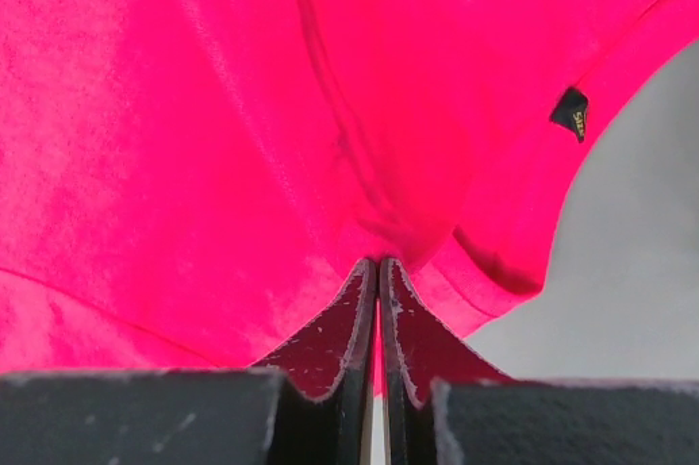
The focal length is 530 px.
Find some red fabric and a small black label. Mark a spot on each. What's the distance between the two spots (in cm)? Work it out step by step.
Red fabric: pixel (164, 75), depth ≈ 21.5 cm
Small black label: pixel (573, 114), depth ≈ 22.7 cm
Gap across the image ≈ 17.2 cm
Depth gap = 22.7 - 21.5 = 1.2 cm
Straight-line distance = sqrt(gap across the image^2 + depth gap^2) = sqrt(17.2^2 + 1.2^2) = 17.2 cm
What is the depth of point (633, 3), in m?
0.22
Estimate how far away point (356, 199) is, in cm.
23.1
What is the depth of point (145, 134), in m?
0.22
